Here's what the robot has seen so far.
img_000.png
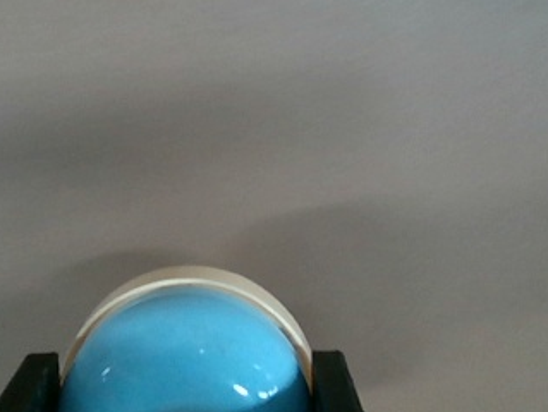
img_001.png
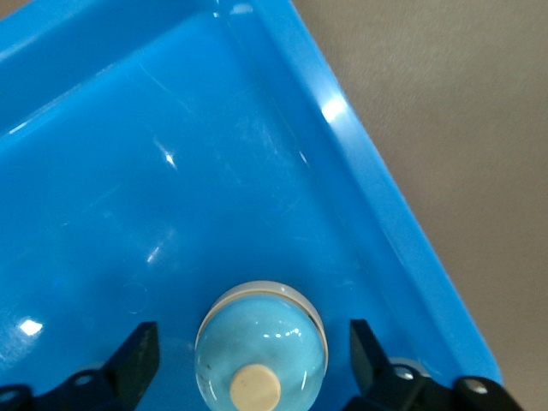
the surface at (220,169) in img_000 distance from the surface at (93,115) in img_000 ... 44 mm.
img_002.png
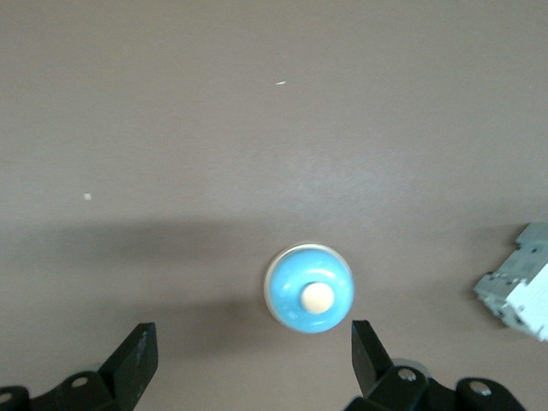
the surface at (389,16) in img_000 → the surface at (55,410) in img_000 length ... 145 mm.
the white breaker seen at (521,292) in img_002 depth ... 228 mm.
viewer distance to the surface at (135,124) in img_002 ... 245 mm.
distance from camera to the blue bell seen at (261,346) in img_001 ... 135 mm.
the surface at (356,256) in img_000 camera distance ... 222 mm.
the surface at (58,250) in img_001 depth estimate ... 172 mm.
